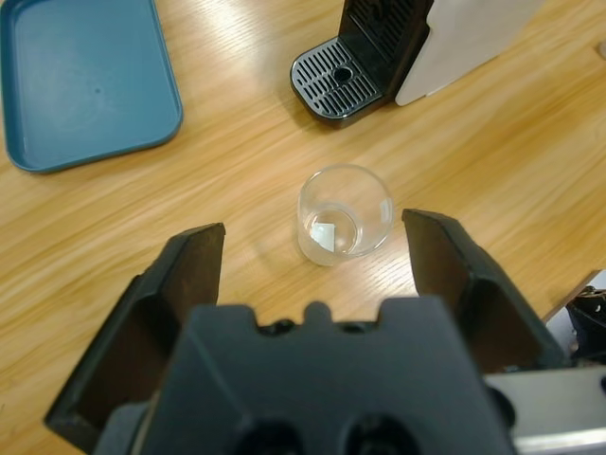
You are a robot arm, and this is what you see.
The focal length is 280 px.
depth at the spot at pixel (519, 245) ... 298 millimeters.
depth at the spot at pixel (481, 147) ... 317 millimeters.
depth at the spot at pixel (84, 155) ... 265 millimeters.
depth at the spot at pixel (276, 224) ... 280 millimeters.
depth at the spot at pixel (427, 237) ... 102 millimeters.
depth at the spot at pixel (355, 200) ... 288 millimeters.
